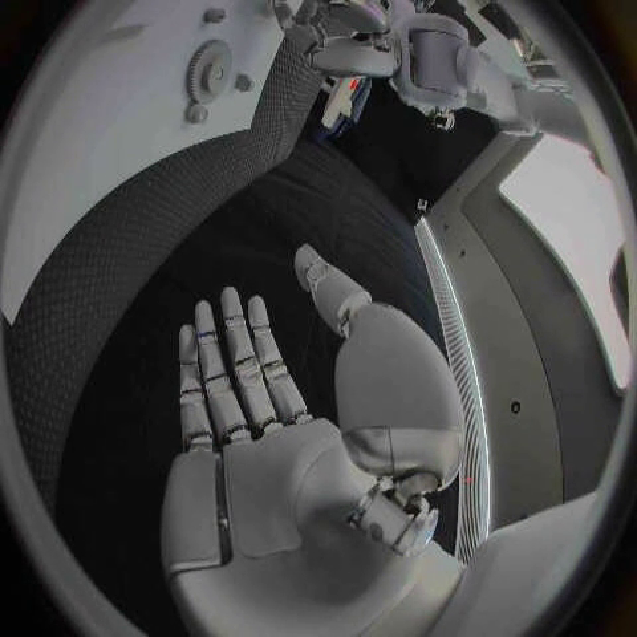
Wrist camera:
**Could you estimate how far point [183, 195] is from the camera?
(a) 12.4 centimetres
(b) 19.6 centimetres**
b

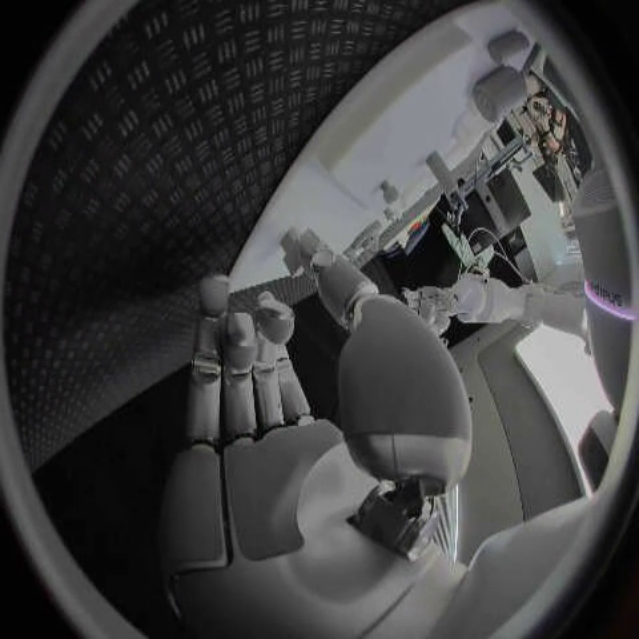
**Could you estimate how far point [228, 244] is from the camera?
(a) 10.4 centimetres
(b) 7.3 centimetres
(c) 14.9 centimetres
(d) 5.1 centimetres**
a

